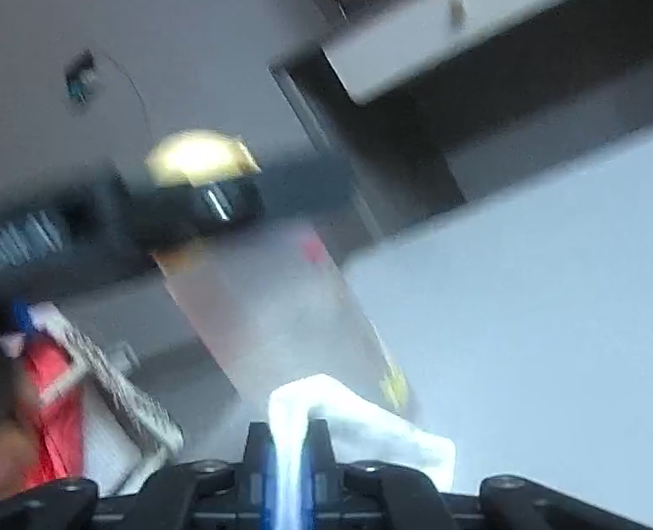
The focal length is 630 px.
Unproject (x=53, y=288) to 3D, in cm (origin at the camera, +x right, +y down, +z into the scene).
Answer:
(-5.9, 0.5, 12.7)

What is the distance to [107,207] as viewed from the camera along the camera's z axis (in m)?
0.119

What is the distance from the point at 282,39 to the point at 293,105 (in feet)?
2.275

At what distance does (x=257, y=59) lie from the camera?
1.917 m

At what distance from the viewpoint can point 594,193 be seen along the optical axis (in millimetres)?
354

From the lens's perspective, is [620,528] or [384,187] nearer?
[620,528]

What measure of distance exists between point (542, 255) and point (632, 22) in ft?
4.594

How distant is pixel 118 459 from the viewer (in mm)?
773

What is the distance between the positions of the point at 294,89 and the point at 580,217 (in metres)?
0.996

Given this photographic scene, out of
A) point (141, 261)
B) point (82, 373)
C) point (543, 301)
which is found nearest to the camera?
point (141, 261)

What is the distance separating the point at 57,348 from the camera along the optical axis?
0.736 meters

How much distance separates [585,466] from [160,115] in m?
2.162

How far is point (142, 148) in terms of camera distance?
223.1 cm

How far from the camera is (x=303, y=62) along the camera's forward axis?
48.96 inches

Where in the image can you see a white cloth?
(347,432)

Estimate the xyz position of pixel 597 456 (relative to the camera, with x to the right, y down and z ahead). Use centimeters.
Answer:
(7.8, 5.4, 16.2)

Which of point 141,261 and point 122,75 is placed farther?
point 122,75

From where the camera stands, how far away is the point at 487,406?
8.65 inches
